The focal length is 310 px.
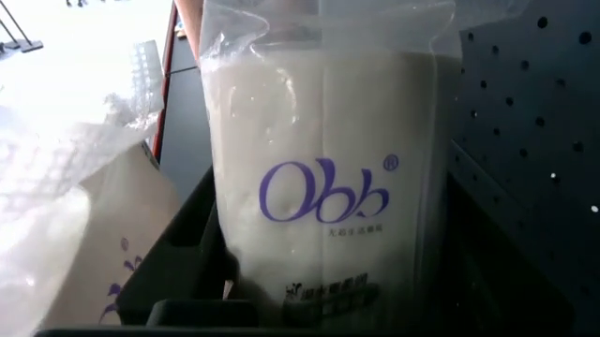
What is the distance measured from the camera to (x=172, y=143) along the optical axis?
15.51 inches

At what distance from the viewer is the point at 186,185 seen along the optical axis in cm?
33.7

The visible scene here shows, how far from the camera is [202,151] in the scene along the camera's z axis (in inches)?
14.81

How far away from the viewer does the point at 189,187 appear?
1.097ft

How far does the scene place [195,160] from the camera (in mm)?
364
